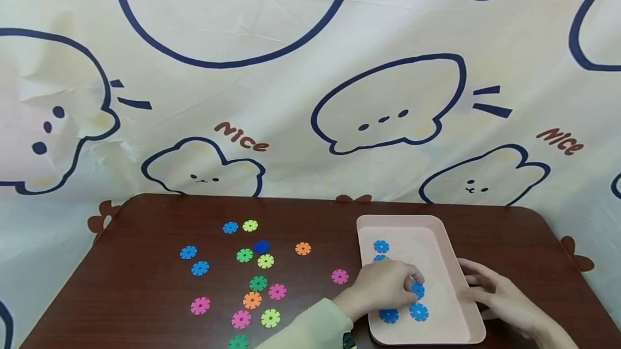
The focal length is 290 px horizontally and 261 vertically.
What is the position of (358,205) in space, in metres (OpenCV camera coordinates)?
(0.118, 0.084, 0.720)

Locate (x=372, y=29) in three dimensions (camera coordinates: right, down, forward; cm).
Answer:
(8.1, -21.2, 38.1)

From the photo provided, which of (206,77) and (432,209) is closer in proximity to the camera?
(206,77)

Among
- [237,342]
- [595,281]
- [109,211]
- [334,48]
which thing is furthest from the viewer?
[109,211]

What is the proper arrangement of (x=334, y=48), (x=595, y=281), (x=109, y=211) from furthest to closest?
(x=109, y=211), (x=595, y=281), (x=334, y=48)

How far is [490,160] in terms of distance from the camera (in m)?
0.59

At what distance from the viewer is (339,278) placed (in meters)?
0.57

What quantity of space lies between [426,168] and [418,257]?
0.680 feet

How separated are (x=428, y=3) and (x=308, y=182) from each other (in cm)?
45.8

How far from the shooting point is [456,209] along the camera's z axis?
0.71 metres

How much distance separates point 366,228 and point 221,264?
30.2 cm

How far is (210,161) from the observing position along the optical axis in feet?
1.95

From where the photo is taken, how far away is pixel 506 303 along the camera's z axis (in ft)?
1.46

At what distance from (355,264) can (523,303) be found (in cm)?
28.0

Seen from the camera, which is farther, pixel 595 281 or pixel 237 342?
pixel 595 281

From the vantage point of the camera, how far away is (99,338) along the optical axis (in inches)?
18.99

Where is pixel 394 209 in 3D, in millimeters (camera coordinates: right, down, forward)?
(204, 94, 710)

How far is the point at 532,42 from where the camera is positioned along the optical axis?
0.42 m

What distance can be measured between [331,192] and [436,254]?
0.895ft

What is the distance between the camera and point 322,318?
0.40 m

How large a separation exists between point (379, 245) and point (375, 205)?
5.24 inches

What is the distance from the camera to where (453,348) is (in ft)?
1.57

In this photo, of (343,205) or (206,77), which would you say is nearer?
(206,77)
